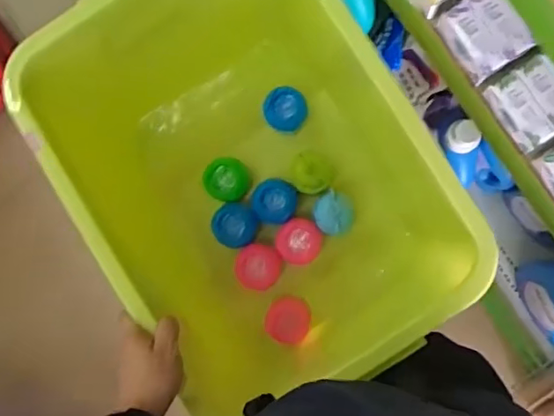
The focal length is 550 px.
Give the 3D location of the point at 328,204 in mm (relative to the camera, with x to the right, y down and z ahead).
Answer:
(71, -5, 764)

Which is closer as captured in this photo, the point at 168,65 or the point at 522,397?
the point at 168,65

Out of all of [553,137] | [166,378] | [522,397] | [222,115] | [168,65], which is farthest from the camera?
[522,397]

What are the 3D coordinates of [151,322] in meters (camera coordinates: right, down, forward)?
(-0.133, 0.121, 0.596)

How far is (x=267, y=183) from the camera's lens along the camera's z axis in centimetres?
82.1

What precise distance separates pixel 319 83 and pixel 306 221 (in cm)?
22.0

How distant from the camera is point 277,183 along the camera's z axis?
0.818m

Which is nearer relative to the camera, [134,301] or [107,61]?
[134,301]

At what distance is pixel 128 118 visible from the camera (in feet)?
2.427

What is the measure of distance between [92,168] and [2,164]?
95.8cm

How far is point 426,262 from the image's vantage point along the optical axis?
31.71 inches

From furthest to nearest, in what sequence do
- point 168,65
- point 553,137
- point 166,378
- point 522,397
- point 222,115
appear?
point 522,397
point 222,115
point 168,65
point 553,137
point 166,378

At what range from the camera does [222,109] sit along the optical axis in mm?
828

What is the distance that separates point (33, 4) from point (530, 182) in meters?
1.484

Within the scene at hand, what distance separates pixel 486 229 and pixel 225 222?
15.54 inches

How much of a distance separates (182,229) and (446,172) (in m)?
0.417

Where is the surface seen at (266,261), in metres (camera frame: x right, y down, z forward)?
(-0.016, 0.080, 0.834)

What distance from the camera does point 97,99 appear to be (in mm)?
693

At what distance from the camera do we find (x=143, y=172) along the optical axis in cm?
78.5

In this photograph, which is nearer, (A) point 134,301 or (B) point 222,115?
(A) point 134,301

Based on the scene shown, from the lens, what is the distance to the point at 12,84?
0.612 m

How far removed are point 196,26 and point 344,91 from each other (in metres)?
0.250

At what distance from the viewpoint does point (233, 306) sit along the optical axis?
2.741ft
